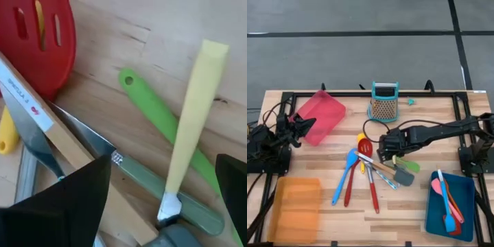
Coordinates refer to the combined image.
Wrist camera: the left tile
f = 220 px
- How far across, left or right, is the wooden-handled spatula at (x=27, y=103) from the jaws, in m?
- 0.098 meters left
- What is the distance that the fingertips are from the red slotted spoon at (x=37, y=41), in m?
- Around 0.140 meters
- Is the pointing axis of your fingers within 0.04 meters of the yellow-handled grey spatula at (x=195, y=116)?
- Yes
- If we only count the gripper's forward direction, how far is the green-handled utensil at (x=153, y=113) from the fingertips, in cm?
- Around 7.1 centimeters
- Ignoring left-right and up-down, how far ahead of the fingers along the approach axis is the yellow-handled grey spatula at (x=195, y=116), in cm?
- Around 4.7 centimeters
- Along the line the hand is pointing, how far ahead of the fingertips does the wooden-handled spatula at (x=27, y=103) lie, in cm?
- Around 6.6 centimeters
